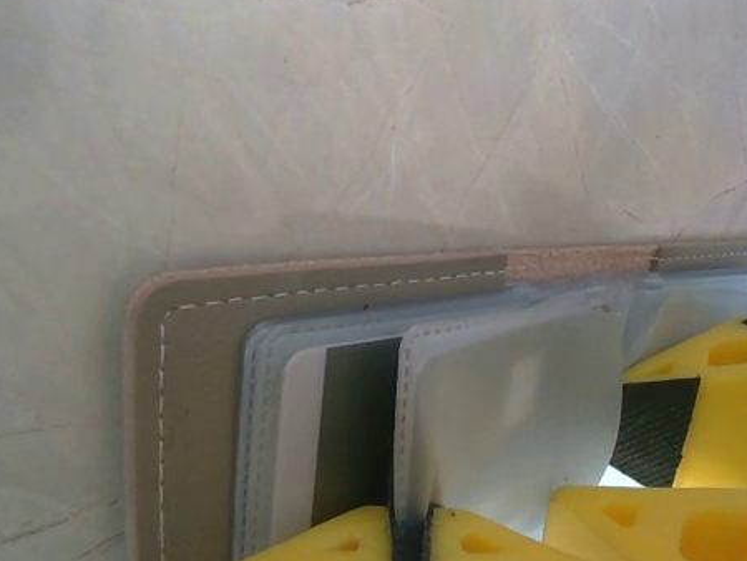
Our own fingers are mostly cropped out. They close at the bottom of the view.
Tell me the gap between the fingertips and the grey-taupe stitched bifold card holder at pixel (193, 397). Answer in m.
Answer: 0.039 m.
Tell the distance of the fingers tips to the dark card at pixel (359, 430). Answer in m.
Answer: 0.019 m.
